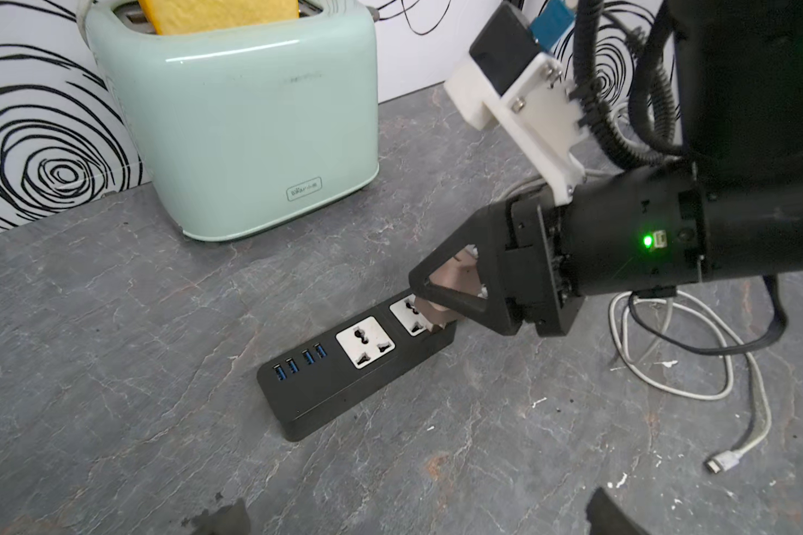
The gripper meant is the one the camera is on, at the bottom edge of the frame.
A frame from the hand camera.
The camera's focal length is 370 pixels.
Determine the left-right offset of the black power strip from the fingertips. left: 4.7 centimeters
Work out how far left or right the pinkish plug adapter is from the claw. right: 2.4 centimeters
